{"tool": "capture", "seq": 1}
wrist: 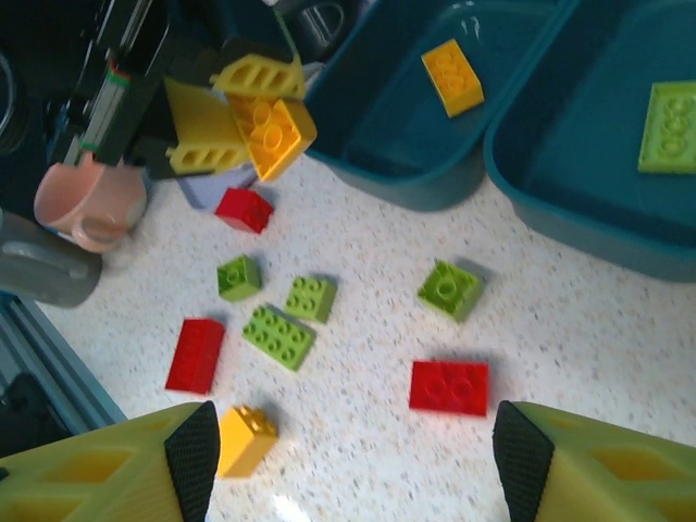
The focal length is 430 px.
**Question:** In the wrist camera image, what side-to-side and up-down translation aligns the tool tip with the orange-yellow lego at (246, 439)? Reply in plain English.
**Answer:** To line the gripper up with the orange-yellow lego at (246, 439), it should move 74 millimeters left and 168 millimeters down.

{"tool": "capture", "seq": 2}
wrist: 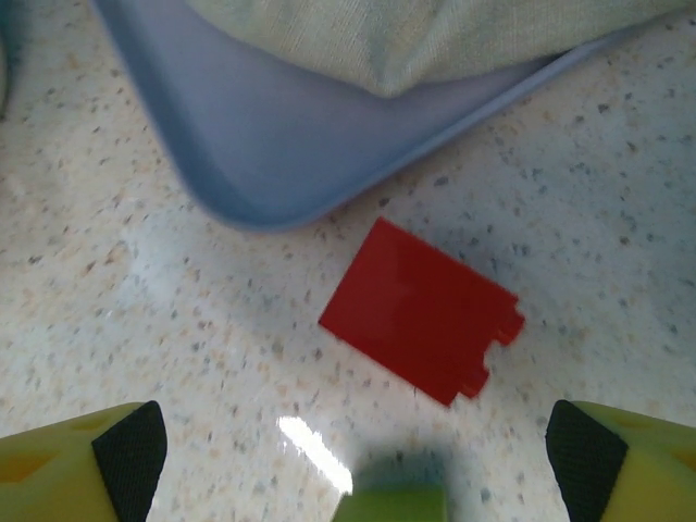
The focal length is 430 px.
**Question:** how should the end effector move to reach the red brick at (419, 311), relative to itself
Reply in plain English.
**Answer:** The arm brings its fingertips to the red brick at (419, 311) by translating the gripper 15 millimeters right, 18 millimeters up and 18 millimeters forward.

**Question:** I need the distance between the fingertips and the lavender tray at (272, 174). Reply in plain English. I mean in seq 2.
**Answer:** The distance separating the lavender tray at (272, 174) from the fingertips is 84 millimeters.

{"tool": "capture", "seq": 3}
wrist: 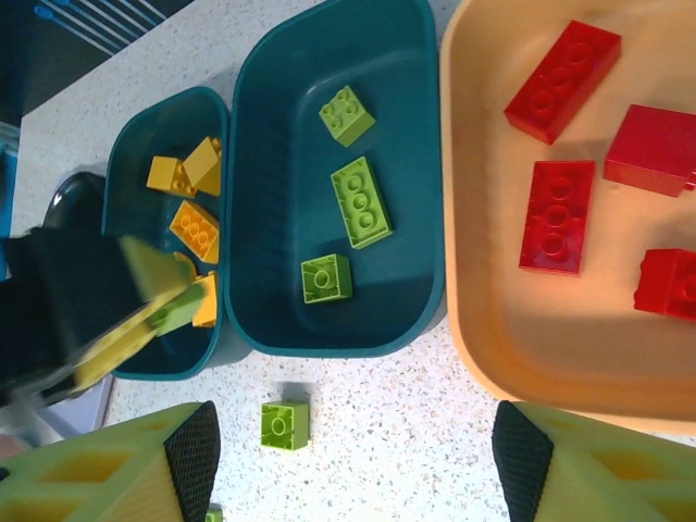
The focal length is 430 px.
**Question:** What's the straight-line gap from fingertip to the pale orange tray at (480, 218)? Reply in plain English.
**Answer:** Distance from the claw tips to the pale orange tray at (480, 218) is estimated at 195 millimeters.

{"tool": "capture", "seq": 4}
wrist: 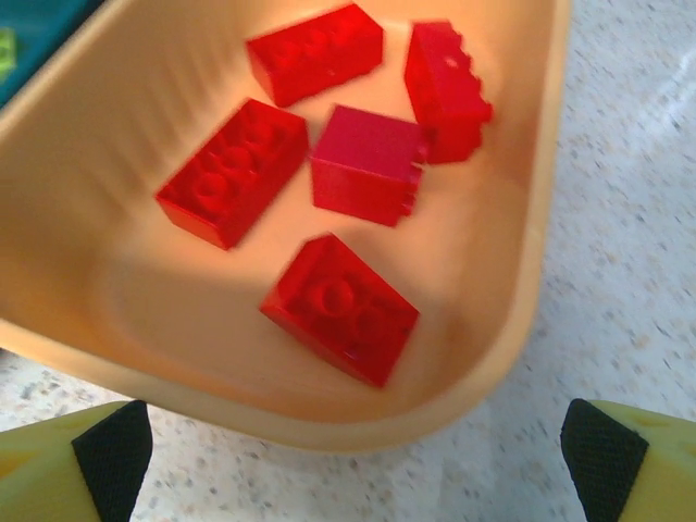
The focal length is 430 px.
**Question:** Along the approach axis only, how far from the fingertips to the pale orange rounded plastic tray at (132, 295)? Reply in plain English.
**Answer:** In the gripper's forward direction, the gap from the tips to the pale orange rounded plastic tray at (132, 295) measures 79 millimeters.

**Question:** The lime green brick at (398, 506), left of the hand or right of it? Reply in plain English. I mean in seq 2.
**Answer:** To center on the lime green brick at (398, 506), the arm must translate right.

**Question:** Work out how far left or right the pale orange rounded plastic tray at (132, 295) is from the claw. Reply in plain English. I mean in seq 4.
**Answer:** The lateral shift required before the jaws line up with the pale orange rounded plastic tray at (132, 295) is 89 millimeters left.

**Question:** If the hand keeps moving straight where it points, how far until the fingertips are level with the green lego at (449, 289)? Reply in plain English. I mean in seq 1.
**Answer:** The axial distance from the jaws to the green lego at (449, 289) is 185 millimeters.

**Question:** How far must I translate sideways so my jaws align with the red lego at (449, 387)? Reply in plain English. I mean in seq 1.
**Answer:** With respect to the gripper tips, the lateral displacement of the red lego at (449, 387) is 59 millimeters right.

